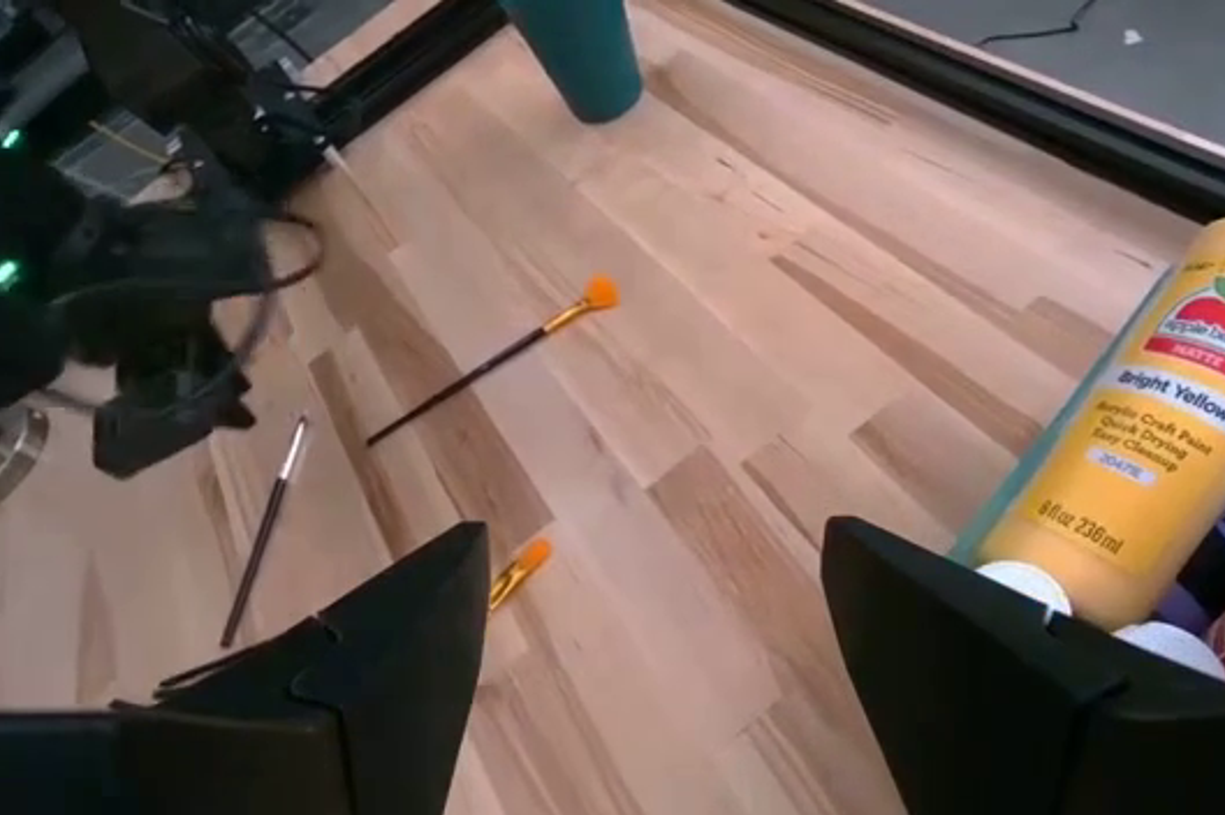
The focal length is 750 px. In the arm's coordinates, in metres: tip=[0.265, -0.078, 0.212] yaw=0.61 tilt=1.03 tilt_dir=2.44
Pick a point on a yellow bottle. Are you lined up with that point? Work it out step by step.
Yellow bottle: pixel (1152, 417)
Where the gripper would land, going straight down: (869, 783)
Offset right in the image ≈ 0.110 m
Offset up in the image ≈ 0.081 m
Image right, in the arm's axes = (cos(yaw), sin(yaw)) = (cos(0.61), sin(0.61)) = (0.820, 0.573)
Image up, in the arm's axes = (-sin(yaw), cos(yaw)) = (-0.573, 0.820)
Move = offset right × image right + offset up × image up = 0.110 × (0.820, 0.573) + 0.081 × (-0.573, 0.820) = (0.044, 0.129) m
Goal = tip + move = (0.265, -0.078) + (0.044, 0.129) = (0.309, 0.051) m
Distance to move = √(0.044² + 0.129²) = 0.136 m
Lined up (within 0.02 m)? 0.136 ≥ 0.02, so no
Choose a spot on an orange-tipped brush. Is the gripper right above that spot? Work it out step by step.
Orange-tipped brush: pixel (492, 369)
Where the gripper would land, going straight down: (869, 783)
Offset right in the image ≈ -0.172 m
Offset up in the image ≈ 0.240 m
Image right, in the arm's axes = (cos(yaw), sin(yaw)) = (cos(0.61), sin(0.61)) = (0.820, 0.573)
Image up, in the arm's axes = (-sin(yaw), cos(yaw)) = (-0.573, 0.820)
Move = offset right × image right + offset up × image up = -0.172 × (0.820, 0.573) + 0.240 × (-0.573, 0.820) = (-0.279, 0.098) m
Goal = tip + move = (0.265, -0.078) + (-0.279, 0.098) = (-0.014, 0.020) m
Distance to move = √((-0.279)² + 0.098²) = 0.296 m
Lined up (within 0.02 m)? 0.296 ≥ 0.02, so no
